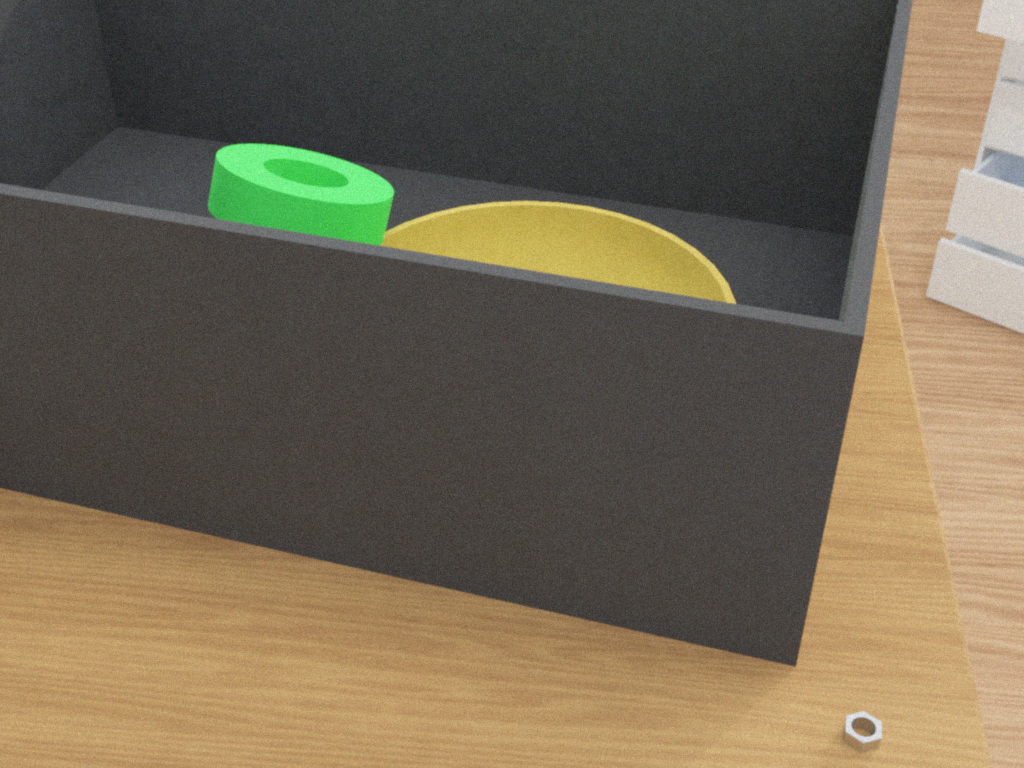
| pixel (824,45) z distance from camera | 21.0 in |
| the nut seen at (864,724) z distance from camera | 14.4 in |
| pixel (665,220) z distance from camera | 23.2 in |
